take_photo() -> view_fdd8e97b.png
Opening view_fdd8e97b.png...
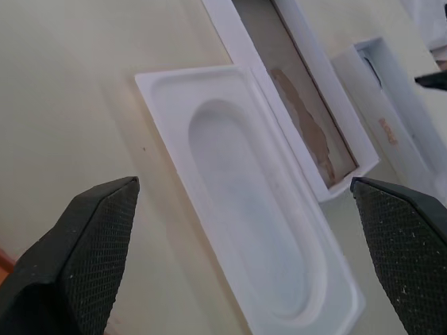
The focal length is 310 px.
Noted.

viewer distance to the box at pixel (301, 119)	25 centimeters.
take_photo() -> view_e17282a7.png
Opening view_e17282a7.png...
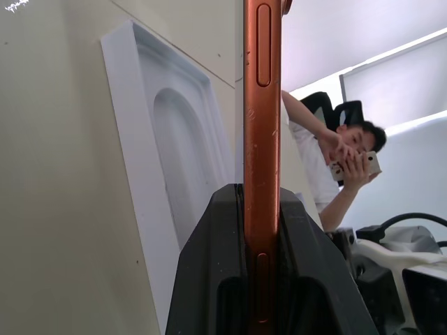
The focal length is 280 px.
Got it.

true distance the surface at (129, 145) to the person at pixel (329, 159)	97 centimeters.
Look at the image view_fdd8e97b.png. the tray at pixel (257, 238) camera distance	18 centimeters.
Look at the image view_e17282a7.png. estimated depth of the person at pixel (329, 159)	101 centimeters.
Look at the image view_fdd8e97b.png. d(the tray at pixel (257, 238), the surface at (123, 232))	10 centimeters.
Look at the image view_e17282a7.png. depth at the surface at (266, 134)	7 centimeters.
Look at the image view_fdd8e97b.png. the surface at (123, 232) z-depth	9 centimeters.
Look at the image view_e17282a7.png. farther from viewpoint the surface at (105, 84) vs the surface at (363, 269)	The surface at (363, 269).
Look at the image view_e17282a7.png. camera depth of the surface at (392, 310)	17 centimeters.
